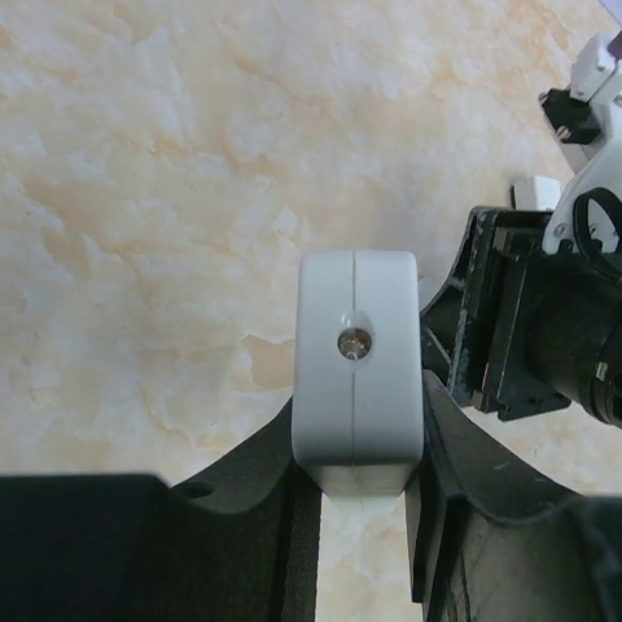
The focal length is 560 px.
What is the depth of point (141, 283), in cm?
27.0
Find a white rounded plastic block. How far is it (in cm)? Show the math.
Position in the image: (358, 424)
Edges: (296, 373), (420, 373)
Size in pixels = 420 - 296 = 124 px
Real size ≈ 2.0 cm
Depth = focal length * real size / size in pixels = 560 * 2.0 / 124 = 9.0 cm
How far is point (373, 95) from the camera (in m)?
0.367
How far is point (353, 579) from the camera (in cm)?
30.9
